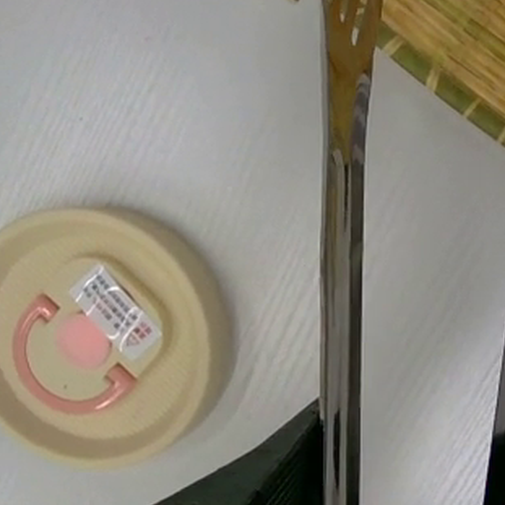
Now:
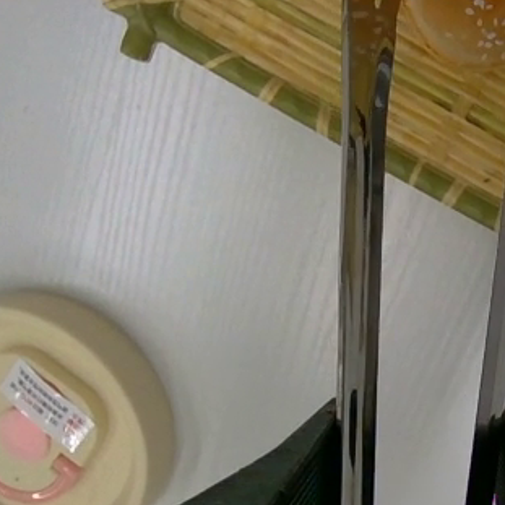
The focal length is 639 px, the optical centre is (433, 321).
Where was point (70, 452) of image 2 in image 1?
[129, 362]
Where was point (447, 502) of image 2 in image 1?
[483, 440]
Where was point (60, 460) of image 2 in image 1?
[116, 369]
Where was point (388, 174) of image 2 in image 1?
[475, 134]
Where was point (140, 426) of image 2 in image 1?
[208, 338]
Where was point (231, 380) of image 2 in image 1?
[297, 308]
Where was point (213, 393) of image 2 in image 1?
[276, 320]
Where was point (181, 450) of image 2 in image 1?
[232, 375]
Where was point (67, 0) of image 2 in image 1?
out of view
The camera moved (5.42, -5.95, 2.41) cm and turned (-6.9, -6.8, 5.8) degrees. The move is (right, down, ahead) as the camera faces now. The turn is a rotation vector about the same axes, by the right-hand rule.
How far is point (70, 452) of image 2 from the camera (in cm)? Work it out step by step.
Same point in image 1: (129, 362)
Lens distortion: small
With the camera's turn undone = (129, 362) rotated by (6.9, 6.8, -5.8) degrees = (220, 310)
Parallax in x = 220 - 70 = 150 px
Pixels from centre = 220 - 433 = -213 px
Depth = (focal length · move right - pixels from centre · move ahead) / parallax = (639 · 5.42 - (-213) · 2.41) / 150 = (3463.38 - (-513.33)) / 150 = 3976.71 / 150 = 26.5 cm
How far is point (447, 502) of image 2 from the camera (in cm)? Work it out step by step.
Same point in image 1: (483, 440)
Lens distortion: small
With the camera's turn undone = (483, 440) rotated by (6.9, 6.8, -5.8) degrees = (567, 354)
Parallax in y = 354 - 502 = -148 px
Pixels from centre = 354 - 321 = 33 px
Depth = (focal length · move down - pixels from centre · move ahead) / parallax = (639 · (-5.95) - 33 · 2.41) / (-148) = (-3802.05 - 79.53) / (-148) = -3881.58 / (-148) = 26.2 cm
